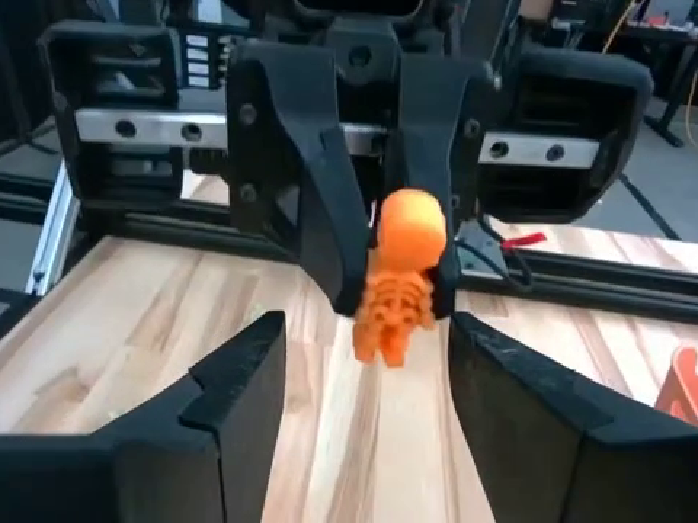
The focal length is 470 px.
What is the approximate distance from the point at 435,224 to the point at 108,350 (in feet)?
1.263

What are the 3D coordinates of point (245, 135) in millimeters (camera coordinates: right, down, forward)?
(-29, -36, 132)

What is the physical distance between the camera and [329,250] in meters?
0.096

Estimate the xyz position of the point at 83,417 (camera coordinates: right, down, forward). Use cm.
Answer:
(-19.3, 11.3, 33.4)

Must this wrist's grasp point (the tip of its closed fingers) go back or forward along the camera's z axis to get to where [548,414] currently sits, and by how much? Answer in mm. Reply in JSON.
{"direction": "back", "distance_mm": 41}

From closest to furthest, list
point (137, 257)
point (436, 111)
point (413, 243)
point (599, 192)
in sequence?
point (413, 243) < point (436, 111) < point (599, 192) < point (137, 257)

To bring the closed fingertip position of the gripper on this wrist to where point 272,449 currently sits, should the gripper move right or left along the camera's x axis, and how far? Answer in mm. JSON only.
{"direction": "left", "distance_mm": 21}

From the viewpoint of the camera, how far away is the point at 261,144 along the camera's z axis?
5.27 inches

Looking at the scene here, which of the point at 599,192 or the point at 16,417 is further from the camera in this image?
the point at 16,417

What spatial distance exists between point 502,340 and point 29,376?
1.283 feet

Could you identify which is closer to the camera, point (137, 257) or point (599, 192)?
point (599, 192)

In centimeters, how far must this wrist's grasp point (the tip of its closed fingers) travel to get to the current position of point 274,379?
3.0

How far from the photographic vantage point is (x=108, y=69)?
13.9 cm

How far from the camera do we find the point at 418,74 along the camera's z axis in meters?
0.128

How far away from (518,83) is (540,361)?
0.108 m

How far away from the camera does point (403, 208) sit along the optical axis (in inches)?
3.17

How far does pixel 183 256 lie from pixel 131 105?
1.264ft

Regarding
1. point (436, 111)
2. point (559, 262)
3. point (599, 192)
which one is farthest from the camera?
point (559, 262)

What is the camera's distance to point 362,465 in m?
0.332

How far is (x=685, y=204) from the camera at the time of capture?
2.757 metres

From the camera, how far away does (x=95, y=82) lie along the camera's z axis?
0.139 meters

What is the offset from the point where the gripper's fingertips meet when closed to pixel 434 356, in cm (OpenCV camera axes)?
(7.0, 6.8, 32.0)

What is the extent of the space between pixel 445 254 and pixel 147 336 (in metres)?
0.381

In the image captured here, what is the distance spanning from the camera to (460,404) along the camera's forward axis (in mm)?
98

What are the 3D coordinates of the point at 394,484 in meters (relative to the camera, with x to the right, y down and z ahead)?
(0.031, 0.152, 0.323)

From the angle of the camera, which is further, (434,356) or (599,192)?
(434,356)

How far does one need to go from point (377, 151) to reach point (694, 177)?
12.187 feet
